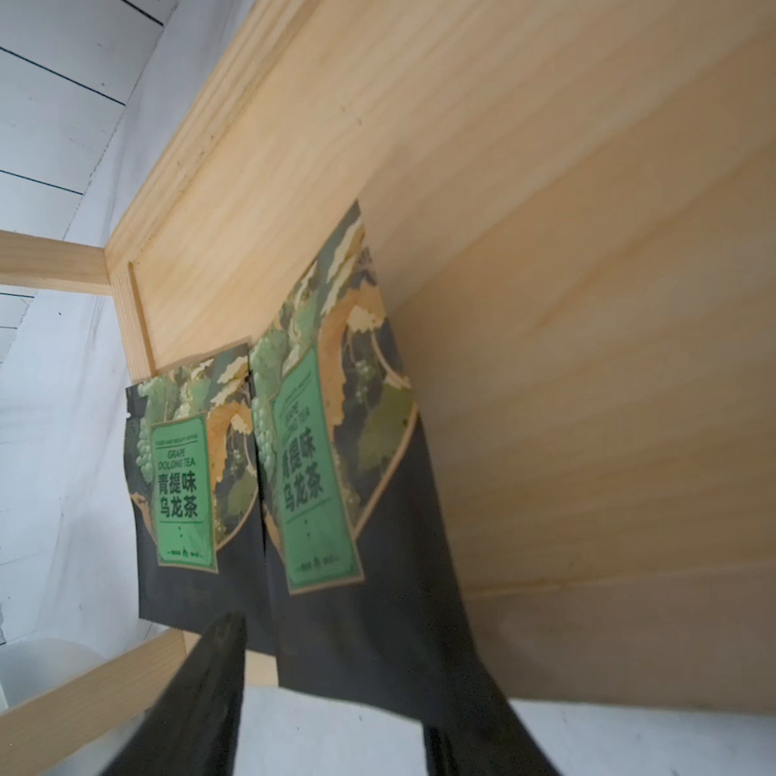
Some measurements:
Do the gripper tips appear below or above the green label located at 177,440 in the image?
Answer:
Below.
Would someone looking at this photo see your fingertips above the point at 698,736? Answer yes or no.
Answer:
Yes.
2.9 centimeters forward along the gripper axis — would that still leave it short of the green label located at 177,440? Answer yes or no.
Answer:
Yes.
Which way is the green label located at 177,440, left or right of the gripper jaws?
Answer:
Left.
